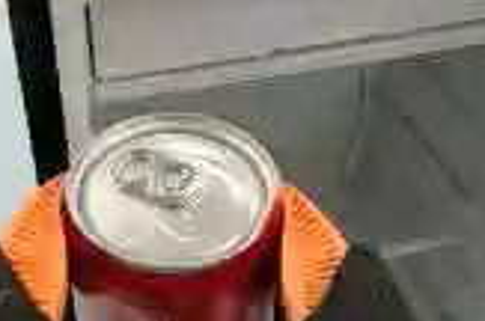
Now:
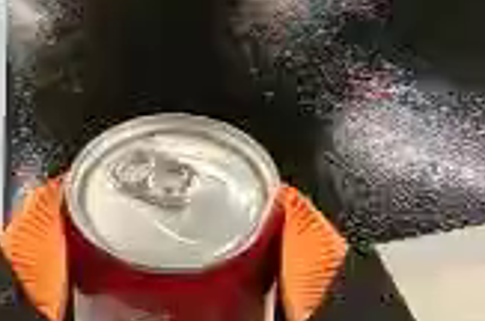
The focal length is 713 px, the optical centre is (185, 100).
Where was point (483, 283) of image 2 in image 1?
out of view
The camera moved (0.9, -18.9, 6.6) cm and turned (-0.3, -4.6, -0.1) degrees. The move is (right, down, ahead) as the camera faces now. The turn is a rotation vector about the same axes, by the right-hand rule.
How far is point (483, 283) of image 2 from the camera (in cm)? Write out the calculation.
Same point in image 1: out of view, so can't triangulate
Estimated depth ≈ 29.9 cm
